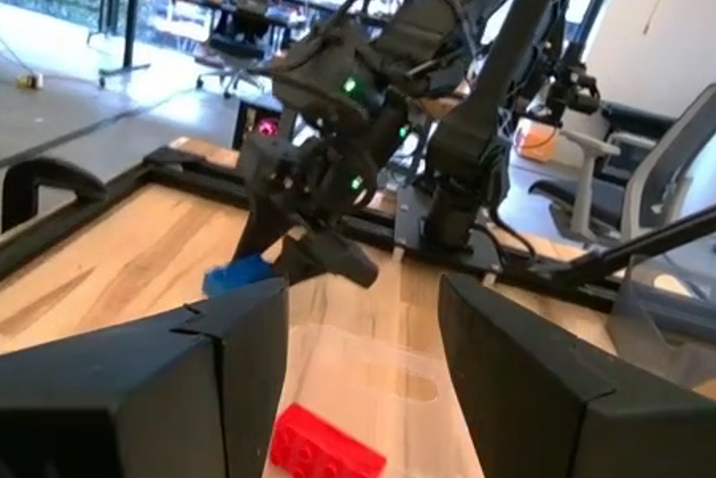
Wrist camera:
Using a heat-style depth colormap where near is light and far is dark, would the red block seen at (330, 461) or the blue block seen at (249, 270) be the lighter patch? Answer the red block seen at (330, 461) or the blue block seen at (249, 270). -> the red block
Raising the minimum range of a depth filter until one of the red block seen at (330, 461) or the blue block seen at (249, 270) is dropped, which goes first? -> the red block
